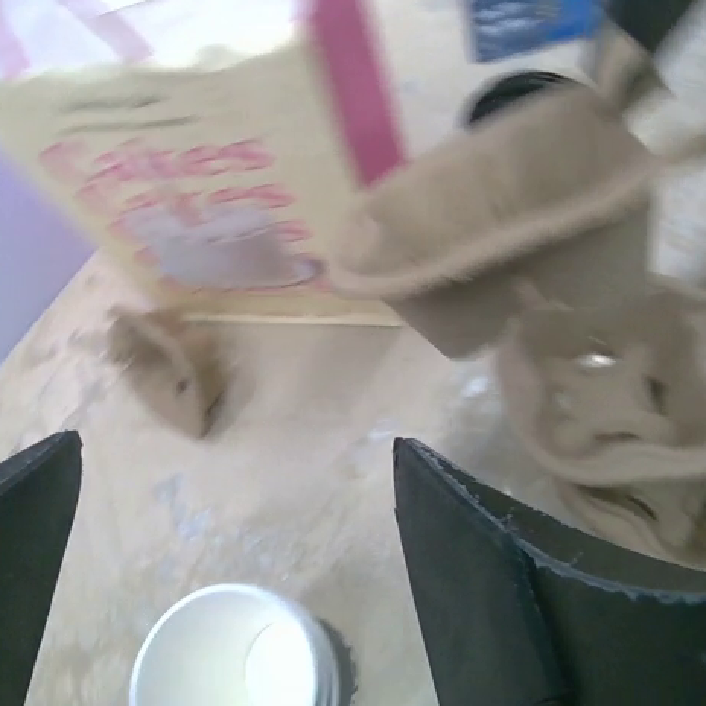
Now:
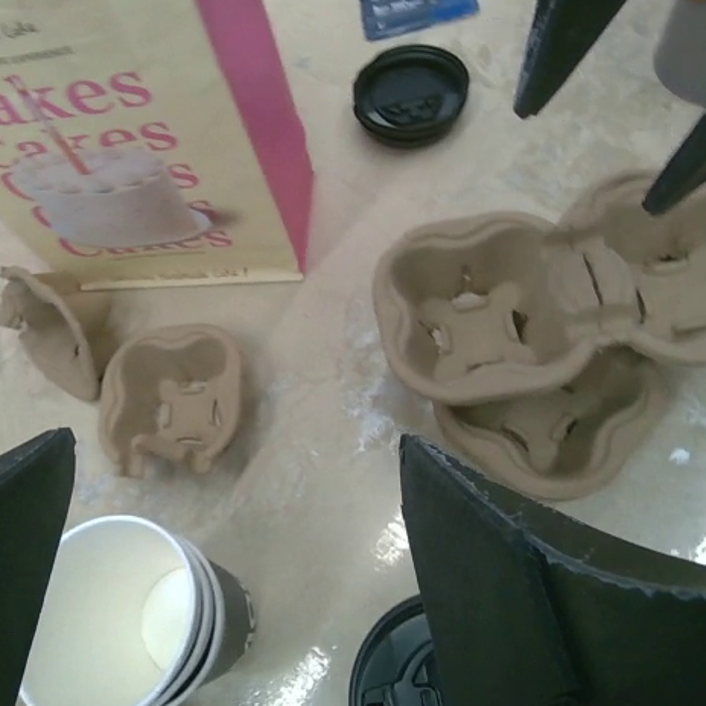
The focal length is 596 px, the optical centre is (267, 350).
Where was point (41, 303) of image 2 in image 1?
[146, 340]
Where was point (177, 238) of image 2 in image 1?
[281, 282]
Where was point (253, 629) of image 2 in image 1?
[356, 688]
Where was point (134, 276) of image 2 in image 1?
[234, 311]
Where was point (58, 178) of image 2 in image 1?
[167, 227]
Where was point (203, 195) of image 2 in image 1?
[309, 248]
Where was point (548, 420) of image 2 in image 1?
[680, 490]
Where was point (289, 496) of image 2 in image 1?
[392, 549]
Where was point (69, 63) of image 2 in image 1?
[189, 130]
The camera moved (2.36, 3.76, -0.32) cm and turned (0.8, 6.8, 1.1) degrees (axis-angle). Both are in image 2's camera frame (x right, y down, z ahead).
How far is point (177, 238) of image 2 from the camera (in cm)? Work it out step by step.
Same point in image 1: (281, 282)
Lens distortion: small
Corrected for the turn = (281, 282) rotated by (-0.8, -6.8, -1.1) degrees = (209, 291)
Parallax in y = 291 - 238 = 53 px
Pixels from centre = 291 - 350 = -59 px
Depth = (focal length · move down - pixels from centre · move ahead) / parallax = (596 · 3.76 - (-59) · (-0.32)) / 53 = (2240.96 - 18.88) / 53 = 2222.08 / 53 = 41.9 cm
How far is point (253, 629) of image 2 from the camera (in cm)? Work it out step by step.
Same point in image 1: (356, 688)
Lens distortion: small
Corrected for the turn = (356, 688) rotated by (-0.8, -6.8, -1.1) degrees = (292, 694)
Parallax in y = 694 - 629 = 65 px
Pixels from centre = 694 - 350 = 344 px
Depth = (focal length · move down - pixels from centre · move ahead) / parallax = (596 · 3.76 - 344 · (-0.32)) / 65 = (2240.96 - (-110.08)) / 65 = 2351.04 / 65 = 36.2 cm
